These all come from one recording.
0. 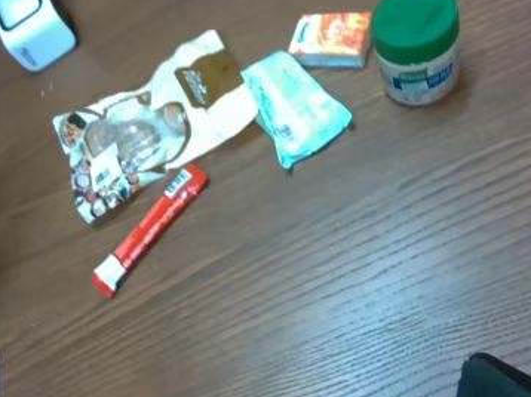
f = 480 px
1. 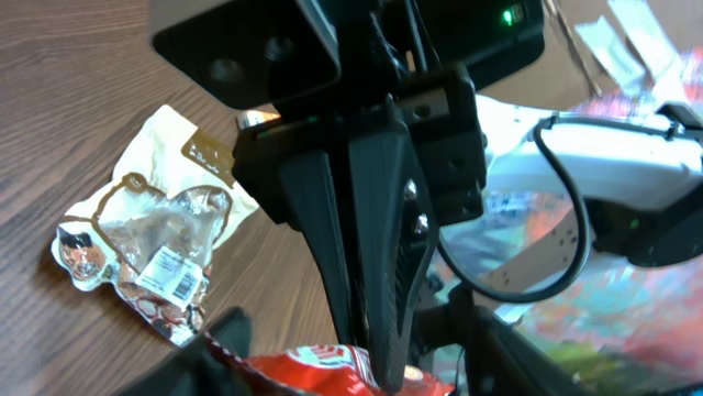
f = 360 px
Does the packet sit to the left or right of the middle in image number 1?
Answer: left
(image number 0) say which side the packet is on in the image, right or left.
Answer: left
